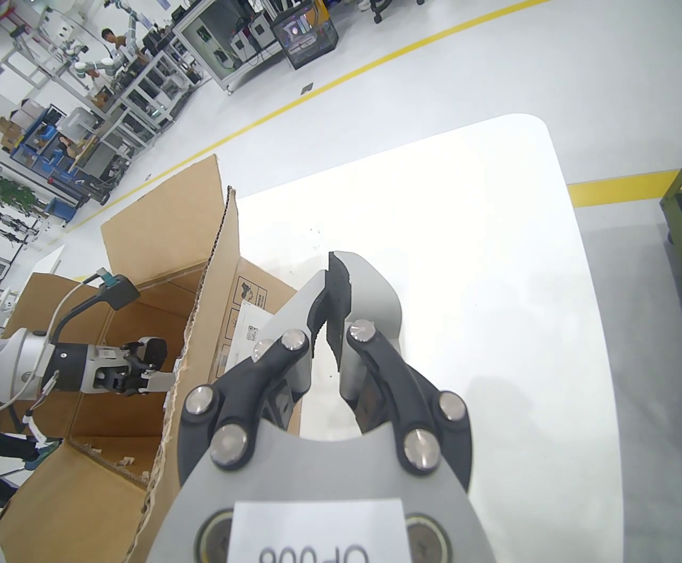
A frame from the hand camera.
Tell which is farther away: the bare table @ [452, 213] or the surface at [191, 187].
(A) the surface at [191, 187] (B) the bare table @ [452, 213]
B
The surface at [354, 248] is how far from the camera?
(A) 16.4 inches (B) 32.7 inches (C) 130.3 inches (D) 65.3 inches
A
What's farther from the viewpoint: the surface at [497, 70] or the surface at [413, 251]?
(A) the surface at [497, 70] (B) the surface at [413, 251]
A
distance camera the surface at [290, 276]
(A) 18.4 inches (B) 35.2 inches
A
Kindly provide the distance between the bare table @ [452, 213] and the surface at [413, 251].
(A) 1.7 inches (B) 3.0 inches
B
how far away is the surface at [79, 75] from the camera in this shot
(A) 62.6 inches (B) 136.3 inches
B
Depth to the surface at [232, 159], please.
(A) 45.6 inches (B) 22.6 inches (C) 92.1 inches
C
